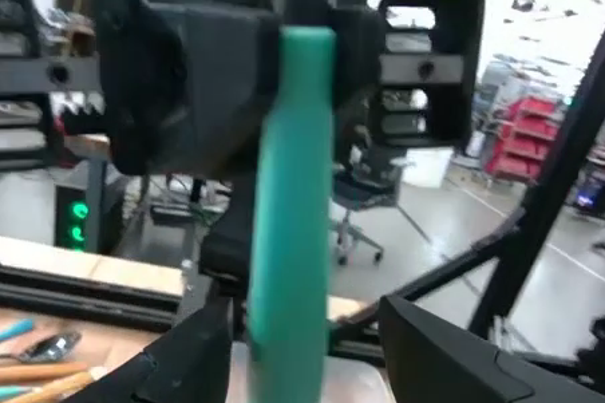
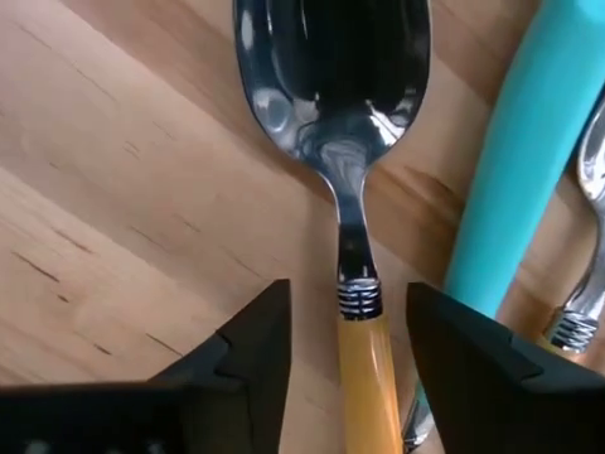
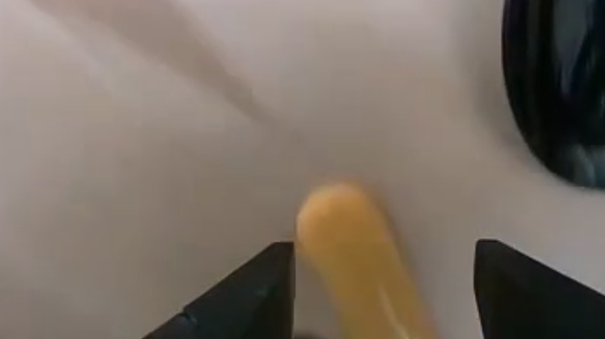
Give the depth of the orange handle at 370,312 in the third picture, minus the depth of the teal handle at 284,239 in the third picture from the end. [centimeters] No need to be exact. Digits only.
4
